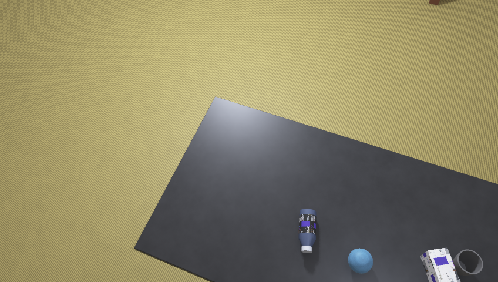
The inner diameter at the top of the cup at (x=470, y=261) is 5.7cm.
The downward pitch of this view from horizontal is 61°.
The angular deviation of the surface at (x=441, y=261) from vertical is 90°.
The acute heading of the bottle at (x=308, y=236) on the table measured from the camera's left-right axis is 84°.
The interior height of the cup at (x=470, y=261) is 7.0cm.
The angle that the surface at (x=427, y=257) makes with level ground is 89°.
